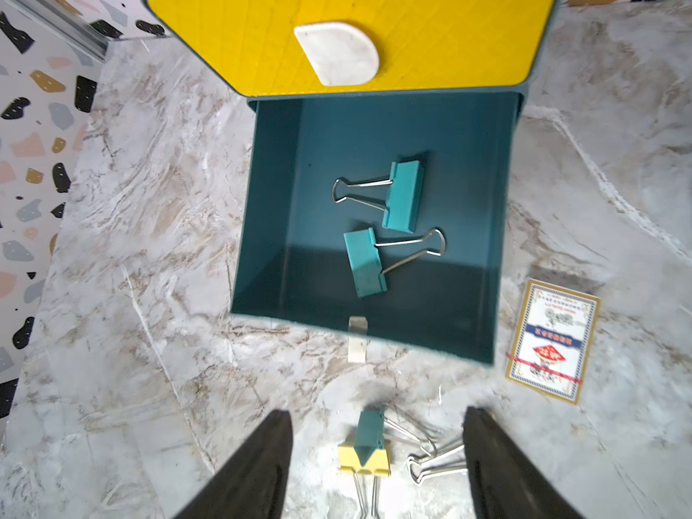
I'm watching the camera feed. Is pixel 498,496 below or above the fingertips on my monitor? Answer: below
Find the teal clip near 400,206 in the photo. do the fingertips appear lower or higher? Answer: lower
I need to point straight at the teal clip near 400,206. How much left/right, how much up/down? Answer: 1.5 centimeters to the right, 1.8 centimeters up
